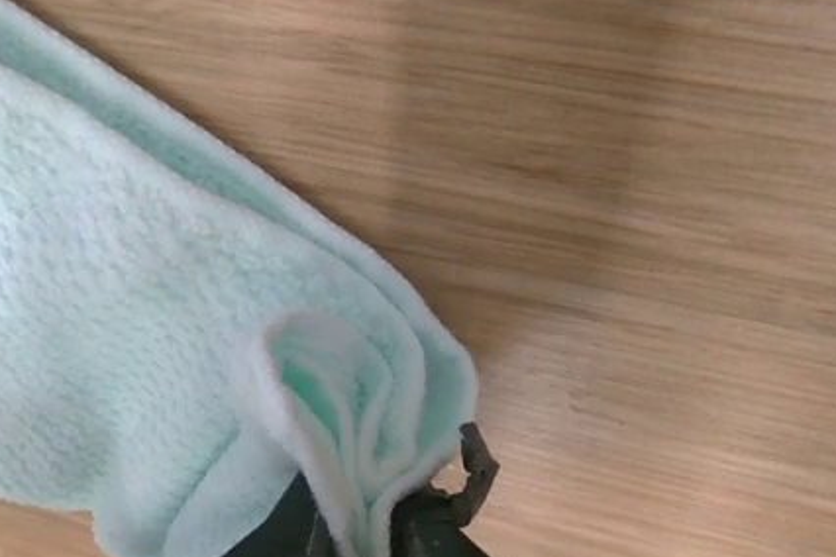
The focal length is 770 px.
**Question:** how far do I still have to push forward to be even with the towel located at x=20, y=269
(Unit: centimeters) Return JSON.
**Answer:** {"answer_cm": 2.3}

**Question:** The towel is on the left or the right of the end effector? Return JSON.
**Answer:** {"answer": "left"}

